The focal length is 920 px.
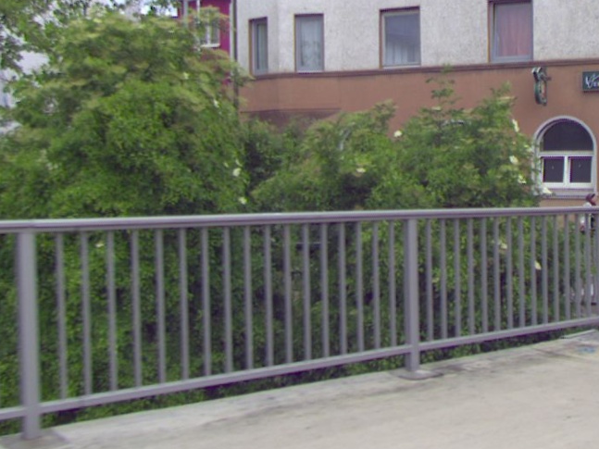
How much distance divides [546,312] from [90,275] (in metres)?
5.28

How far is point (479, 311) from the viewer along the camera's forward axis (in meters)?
9.69

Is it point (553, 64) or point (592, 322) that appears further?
point (553, 64)

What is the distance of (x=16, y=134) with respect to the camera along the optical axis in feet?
40.3

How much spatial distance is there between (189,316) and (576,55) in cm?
1575

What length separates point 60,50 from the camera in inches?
485

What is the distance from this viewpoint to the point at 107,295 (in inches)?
433

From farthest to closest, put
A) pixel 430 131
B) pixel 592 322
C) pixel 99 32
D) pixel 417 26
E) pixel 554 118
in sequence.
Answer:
1. pixel 554 118
2. pixel 417 26
3. pixel 99 32
4. pixel 430 131
5. pixel 592 322

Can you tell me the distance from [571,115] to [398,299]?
2024 cm

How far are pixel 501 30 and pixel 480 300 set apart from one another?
17.5 m

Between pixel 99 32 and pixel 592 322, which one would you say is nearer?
pixel 592 322

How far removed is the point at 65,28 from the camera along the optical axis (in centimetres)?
1259

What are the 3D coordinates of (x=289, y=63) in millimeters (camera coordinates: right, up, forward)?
(-273, 4714, 27887)

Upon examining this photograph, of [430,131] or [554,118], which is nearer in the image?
[430,131]

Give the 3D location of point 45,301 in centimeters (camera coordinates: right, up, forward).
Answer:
(-296, -86, 1117)

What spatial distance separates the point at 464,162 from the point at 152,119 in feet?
12.7

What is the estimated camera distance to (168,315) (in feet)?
37.9

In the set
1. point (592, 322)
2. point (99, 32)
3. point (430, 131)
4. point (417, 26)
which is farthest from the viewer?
point (417, 26)

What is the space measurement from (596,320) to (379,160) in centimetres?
304

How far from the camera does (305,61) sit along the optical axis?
2774 centimetres

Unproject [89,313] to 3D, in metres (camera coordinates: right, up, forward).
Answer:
(-2.44, -0.99, 11.09)

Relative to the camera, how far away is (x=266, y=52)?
28.9 m

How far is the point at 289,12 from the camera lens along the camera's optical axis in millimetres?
27804
